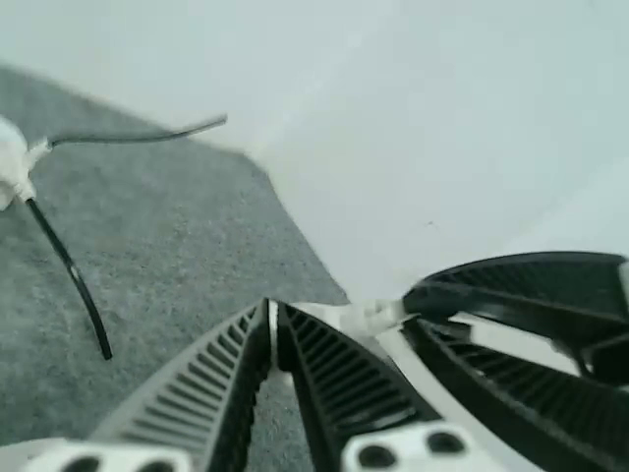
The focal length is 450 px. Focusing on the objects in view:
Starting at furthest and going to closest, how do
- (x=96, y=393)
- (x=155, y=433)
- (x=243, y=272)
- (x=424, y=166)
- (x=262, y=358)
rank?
1. (x=424, y=166)
2. (x=243, y=272)
3. (x=96, y=393)
4. (x=262, y=358)
5. (x=155, y=433)

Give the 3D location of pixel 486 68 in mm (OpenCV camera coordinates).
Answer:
(206, -188, 517)

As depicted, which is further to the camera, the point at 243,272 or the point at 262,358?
the point at 243,272

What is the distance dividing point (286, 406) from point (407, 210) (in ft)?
1.03

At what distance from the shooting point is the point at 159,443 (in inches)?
2.90

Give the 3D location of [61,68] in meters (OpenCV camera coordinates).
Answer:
(-0.178, -0.118, 0.325)

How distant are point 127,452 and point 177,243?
0.28m

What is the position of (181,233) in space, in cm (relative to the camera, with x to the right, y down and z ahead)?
(-9.9, 0.1, 34.9)

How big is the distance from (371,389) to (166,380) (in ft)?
0.13

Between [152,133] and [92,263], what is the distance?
0.15 m

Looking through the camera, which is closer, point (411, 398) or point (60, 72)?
point (411, 398)

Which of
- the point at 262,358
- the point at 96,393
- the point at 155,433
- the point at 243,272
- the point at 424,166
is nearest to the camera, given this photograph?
the point at 155,433

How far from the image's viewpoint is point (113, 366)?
0.25m

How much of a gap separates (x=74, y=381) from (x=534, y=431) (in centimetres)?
21.9

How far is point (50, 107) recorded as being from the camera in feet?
0.98

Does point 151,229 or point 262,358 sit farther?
point 151,229

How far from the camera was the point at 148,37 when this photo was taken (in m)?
0.44

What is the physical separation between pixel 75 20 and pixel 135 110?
8.4 centimetres

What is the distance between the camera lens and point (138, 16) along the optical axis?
44.2 cm

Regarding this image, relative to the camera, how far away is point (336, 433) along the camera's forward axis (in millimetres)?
75

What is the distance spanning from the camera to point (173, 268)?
32.5 centimetres

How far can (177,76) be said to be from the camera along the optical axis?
1.490 ft

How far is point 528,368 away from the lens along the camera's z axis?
0.315ft
